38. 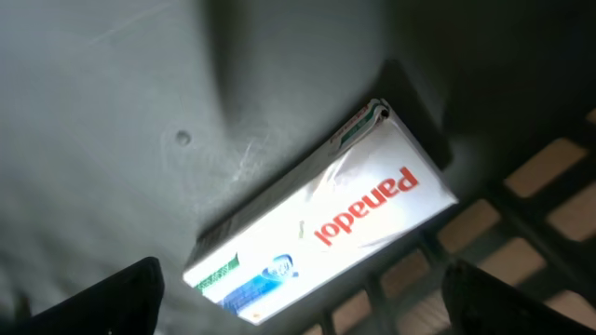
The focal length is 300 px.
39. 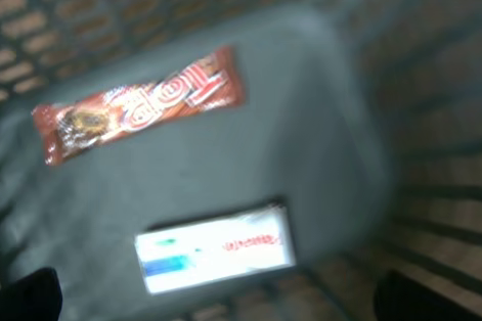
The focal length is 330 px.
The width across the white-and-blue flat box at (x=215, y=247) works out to 0.052 m.
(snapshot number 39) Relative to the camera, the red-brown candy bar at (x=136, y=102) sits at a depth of 0.309 m.
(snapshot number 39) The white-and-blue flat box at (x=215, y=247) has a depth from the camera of 0.288 m.
